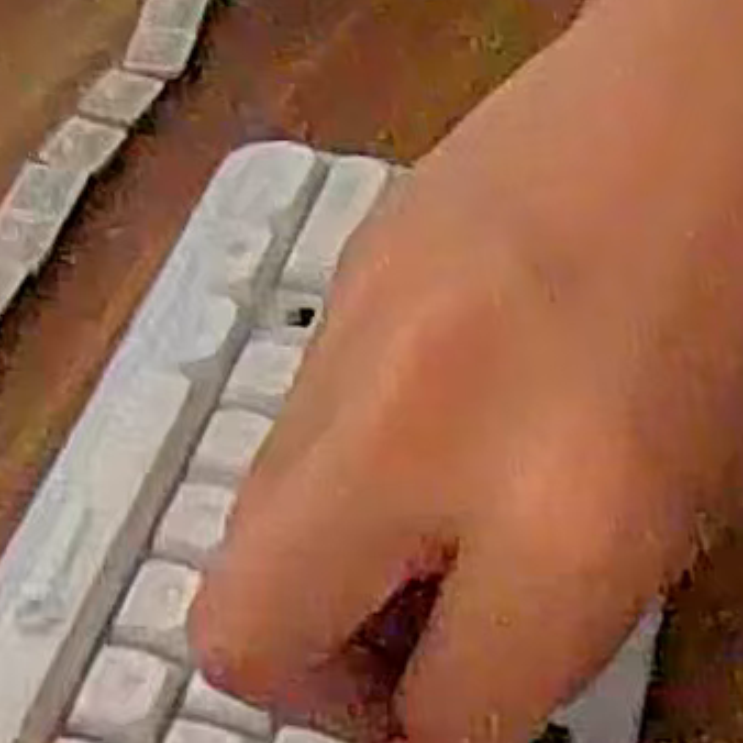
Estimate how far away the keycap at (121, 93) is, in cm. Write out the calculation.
Opposite edges: (78, 109), (165, 85)
Real size ≈ 2.5 cm
Size in the image = √((165 - 78)² + (109 - 85)²) = 90 px
Focal length ≈ 1460 px
Distance = focal length × real size / size in the image = 1460 × 2.5 / 90 = 40.6 cm
